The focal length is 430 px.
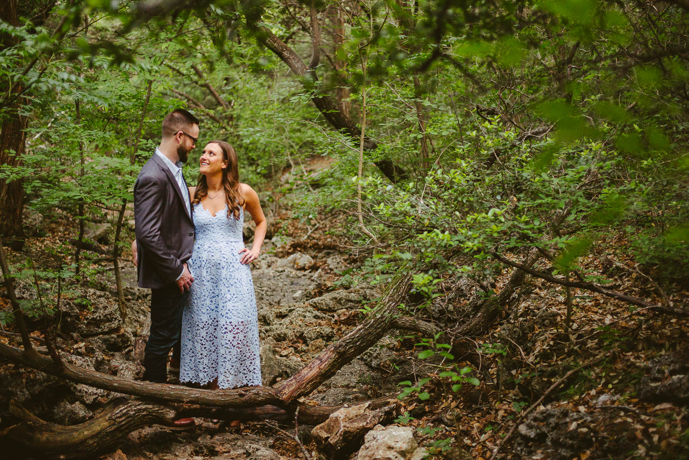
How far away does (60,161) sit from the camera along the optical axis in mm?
5434

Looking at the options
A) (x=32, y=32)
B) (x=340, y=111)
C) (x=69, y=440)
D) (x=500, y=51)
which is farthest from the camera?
(x=340, y=111)

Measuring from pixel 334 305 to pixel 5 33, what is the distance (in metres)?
5.06

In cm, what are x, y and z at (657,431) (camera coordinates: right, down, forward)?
(163, 105, 224)

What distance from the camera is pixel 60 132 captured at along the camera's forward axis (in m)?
4.41

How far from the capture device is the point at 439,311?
16.2 ft

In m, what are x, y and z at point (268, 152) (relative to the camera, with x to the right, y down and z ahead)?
(-1.88, -1.94, 10.67)

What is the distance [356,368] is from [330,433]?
150cm

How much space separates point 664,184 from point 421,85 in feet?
12.1

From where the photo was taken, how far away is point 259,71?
10.8 metres

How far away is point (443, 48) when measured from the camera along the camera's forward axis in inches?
213

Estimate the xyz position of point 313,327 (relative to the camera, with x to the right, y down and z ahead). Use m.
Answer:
(-0.41, 1.27, 5.62)

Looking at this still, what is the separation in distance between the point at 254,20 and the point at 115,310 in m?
4.45

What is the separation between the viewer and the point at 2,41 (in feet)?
14.8

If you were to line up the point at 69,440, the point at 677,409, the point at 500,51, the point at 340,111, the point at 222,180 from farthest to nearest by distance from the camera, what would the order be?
the point at 340,111 > the point at 222,180 > the point at 69,440 > the point at 677,409 > the point at 500,51

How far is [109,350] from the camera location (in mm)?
4773

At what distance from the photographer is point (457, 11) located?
206cm

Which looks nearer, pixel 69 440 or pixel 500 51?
pixel 500 51

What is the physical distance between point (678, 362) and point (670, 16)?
2.74 meters

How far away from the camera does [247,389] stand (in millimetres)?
3586

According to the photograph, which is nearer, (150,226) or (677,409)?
(677,409)

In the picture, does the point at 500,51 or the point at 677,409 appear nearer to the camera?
the point at 500,51

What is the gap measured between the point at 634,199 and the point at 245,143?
22.6 ft
